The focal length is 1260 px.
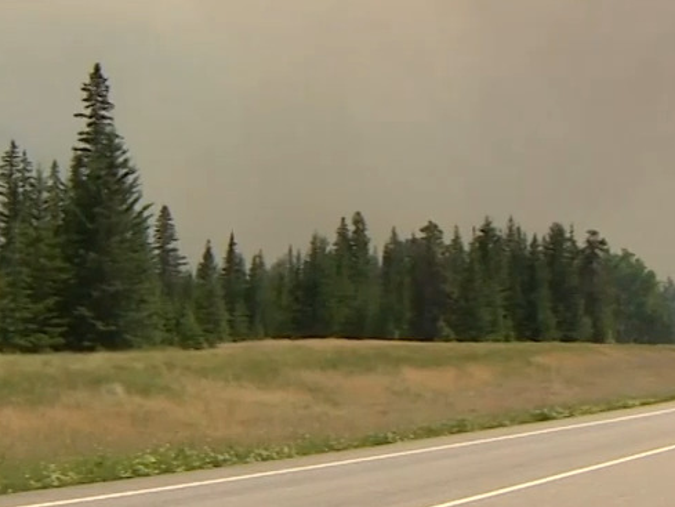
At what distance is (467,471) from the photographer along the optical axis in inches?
755

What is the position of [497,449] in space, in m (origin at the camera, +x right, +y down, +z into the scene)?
(2.98, 3.63, 23.49)

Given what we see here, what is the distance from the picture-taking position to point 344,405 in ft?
160

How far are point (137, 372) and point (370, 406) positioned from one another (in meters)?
10.2

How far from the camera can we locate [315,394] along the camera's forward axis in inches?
2091

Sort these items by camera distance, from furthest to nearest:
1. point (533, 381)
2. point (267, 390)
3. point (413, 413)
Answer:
point (533, 381), point (267, 390), point (413, 413)

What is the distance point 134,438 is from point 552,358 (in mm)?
48750

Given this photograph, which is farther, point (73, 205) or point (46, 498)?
point (73, 205)

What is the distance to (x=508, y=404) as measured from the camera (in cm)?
4325

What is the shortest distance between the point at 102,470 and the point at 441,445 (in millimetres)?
7425

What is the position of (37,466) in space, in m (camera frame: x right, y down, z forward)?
(-4.78, 3.40, 21.01)

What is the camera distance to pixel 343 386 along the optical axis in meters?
55.9

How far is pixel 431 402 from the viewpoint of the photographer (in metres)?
45.8

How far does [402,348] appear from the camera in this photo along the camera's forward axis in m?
74.8

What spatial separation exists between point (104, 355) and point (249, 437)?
32.2 meters

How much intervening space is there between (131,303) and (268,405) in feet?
113

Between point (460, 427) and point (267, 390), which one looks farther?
point (267, 390)

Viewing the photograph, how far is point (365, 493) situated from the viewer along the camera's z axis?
16.4 m

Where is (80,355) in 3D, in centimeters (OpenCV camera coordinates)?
(-1166, 463, 5927)

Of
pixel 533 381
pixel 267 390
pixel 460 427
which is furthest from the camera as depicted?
pixel 533 381

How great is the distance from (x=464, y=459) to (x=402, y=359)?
45.5 meters

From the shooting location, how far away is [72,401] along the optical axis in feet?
140

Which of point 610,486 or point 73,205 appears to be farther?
point 73,205
